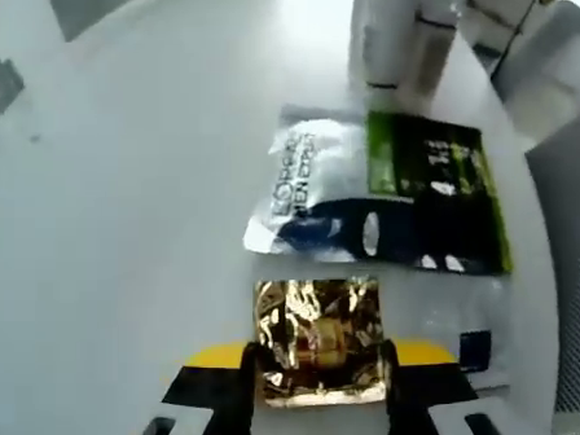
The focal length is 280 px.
Along the viewing direction, how far away is the white table at (104, 231)? Roughly is fine. -> 165 mm.
Find the depth of pixel (188, 209). Roughly is fine. -> 165 mm.
Check: the gold foil sachet at (317, 341) nearer than 60 mm to camera? True or false? -> False.
Need depth of pixel (258, 0) from the camera. Roughly is fine. -> 378 mm.
